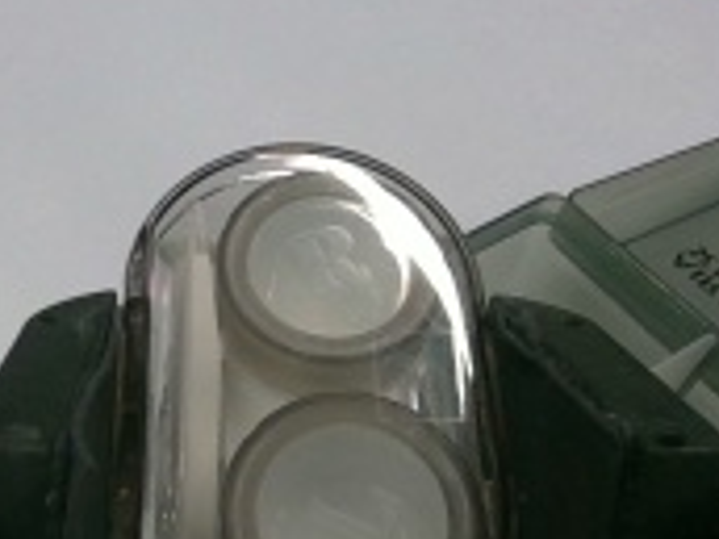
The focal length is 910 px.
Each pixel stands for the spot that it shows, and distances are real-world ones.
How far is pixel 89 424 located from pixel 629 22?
12.79 inches

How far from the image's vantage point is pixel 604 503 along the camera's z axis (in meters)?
0.075

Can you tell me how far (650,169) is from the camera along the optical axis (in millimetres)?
258

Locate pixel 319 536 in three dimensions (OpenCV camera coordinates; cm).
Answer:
(-0.3, 2.2, 7.5)

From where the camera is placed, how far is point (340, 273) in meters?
0.087

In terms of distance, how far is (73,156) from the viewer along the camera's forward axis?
0.268 m

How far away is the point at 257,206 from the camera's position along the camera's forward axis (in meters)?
0.089

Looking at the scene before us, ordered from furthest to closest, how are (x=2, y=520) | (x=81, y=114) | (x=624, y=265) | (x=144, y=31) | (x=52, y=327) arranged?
(x=144, y=31)
(x=81, y=114)
(x=624, y=265)
(x=52, y=327)
(x=2, y=520)

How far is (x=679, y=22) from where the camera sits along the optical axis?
36.2 cm

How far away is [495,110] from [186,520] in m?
0.255

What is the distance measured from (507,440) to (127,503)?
3.7 centimetres

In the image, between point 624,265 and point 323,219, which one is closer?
point 323,219

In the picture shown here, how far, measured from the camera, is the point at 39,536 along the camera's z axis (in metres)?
0.066

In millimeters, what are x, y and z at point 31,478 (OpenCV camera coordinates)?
(-25, 16, 66)

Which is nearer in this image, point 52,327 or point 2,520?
point 2,520

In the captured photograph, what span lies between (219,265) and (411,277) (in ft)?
0.060

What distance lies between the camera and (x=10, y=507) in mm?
66

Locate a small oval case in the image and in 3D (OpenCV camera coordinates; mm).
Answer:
[315,419], at (-4, 13, 79)
